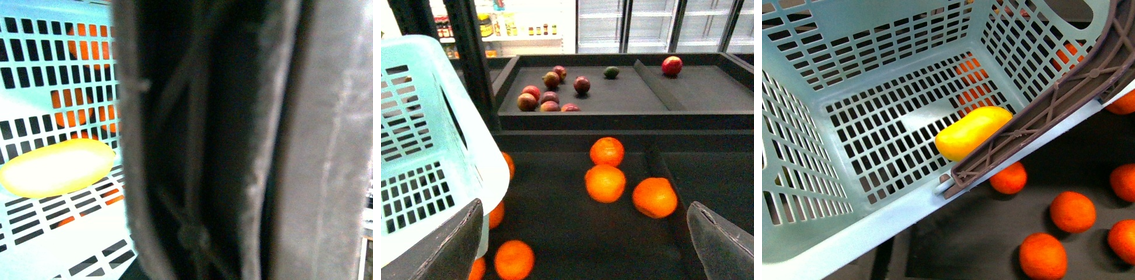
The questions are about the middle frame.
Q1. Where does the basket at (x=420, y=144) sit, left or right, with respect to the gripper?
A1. left

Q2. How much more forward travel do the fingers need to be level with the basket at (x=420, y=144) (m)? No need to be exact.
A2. About 0.29 m, forward only.

